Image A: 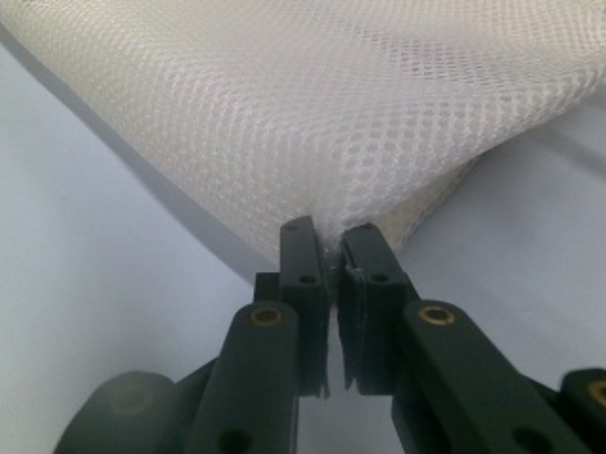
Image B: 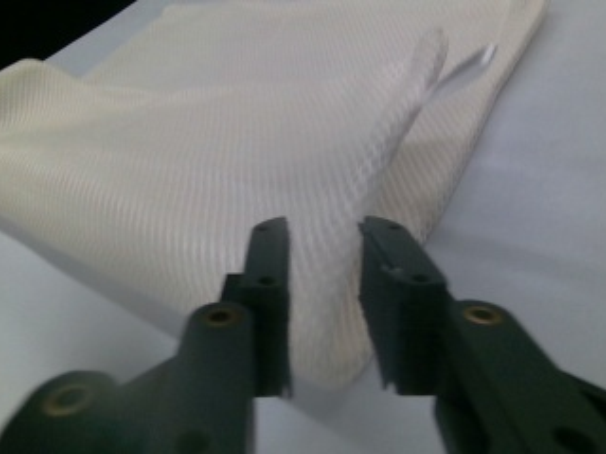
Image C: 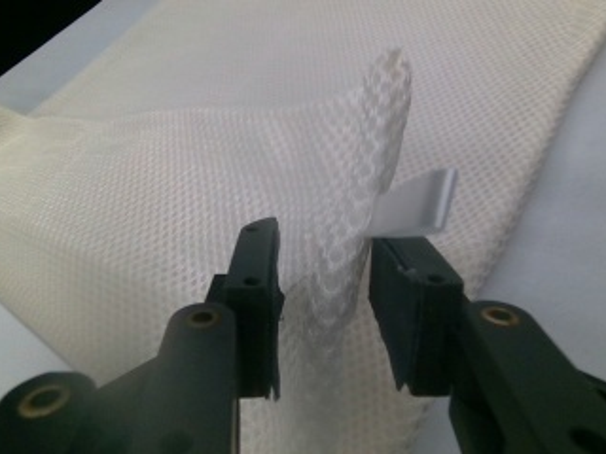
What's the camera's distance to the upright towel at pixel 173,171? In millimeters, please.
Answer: It's roughly 221 millimeters from the lens.
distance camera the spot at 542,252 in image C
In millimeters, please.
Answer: It's 154 millimeters away.
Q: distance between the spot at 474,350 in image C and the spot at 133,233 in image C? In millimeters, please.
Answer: Looks like 181 millimeters.
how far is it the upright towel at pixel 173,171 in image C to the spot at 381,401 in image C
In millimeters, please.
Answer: My estimate is 161 millimeters.
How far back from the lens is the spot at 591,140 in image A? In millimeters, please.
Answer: Around 161 millimeters.
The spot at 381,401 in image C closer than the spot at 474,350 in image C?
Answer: no
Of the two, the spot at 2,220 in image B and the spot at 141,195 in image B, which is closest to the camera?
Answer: The spot at 141,195 in image B is closer.
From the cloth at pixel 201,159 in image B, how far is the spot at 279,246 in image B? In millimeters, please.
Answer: About 170 millimeters.
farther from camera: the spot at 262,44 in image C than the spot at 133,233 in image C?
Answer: yes
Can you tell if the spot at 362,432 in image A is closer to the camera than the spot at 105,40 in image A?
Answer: yes
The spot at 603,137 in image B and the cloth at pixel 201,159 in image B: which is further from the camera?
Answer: The cloth at pixel 201,159 in image B is farther.
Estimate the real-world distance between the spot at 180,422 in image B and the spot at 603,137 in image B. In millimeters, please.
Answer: My estimate is 227 millimeters.
